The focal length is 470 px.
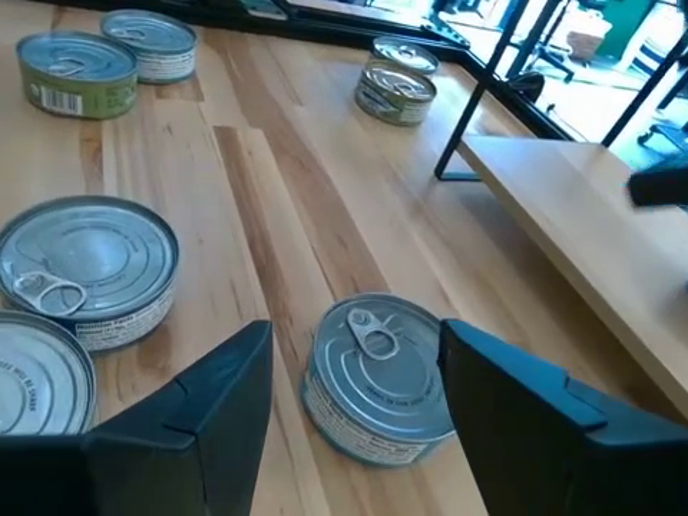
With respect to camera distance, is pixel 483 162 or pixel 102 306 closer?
pixel 102 306

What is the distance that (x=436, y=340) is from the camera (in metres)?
0.26

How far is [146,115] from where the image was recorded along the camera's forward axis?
378mm

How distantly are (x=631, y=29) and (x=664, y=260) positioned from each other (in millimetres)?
4483

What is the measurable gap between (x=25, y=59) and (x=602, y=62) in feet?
15.21

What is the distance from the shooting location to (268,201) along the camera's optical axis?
0.35 m

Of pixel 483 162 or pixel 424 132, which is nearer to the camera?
pixel 483 162

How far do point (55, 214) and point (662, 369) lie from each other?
0.35m

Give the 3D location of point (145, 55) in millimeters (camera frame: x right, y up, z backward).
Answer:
(-174, 177, -396)

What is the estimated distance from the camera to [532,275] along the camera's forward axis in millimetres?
380

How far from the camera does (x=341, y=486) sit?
21.5cm

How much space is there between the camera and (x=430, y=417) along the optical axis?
219mm

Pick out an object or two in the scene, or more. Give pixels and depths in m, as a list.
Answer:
- silver tin [377, 376]: 0.229 m

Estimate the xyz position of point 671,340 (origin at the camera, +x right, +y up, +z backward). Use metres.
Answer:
(0.203, -0.051, -0.299)

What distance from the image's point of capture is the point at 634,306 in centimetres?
31.4

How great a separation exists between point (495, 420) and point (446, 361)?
0.02 metres

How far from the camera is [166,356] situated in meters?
0.23

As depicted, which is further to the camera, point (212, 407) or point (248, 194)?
point (248, 194)
